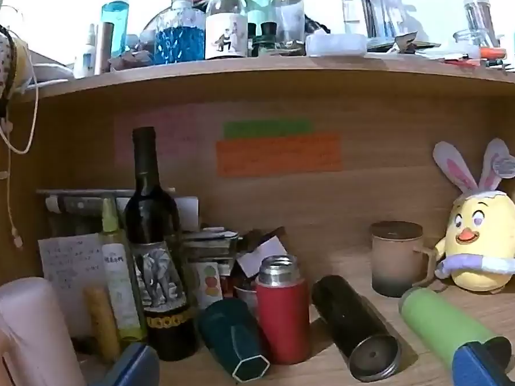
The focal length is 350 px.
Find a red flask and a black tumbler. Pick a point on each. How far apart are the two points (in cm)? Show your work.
Red flask: pixel (279, 286), depth ≈ 38.8 cm
Black tumbler: pixel (371, 351), depth ≈ 37.2 cm
Gap across the image ≈ 12.4 cm
Depth gap = 38.8 − 37.2 = 1.6 cm
Distance = √(gap across the image² + depth gap²) = √(12.4² + 1.6²) = 12.5 cm
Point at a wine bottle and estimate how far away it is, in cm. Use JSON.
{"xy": [151, 214], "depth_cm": 38.0}
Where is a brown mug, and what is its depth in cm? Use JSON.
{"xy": [397, 250], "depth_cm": 55.5}
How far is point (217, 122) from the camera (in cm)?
54.0
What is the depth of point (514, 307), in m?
0.508
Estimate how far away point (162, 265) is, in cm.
38.8
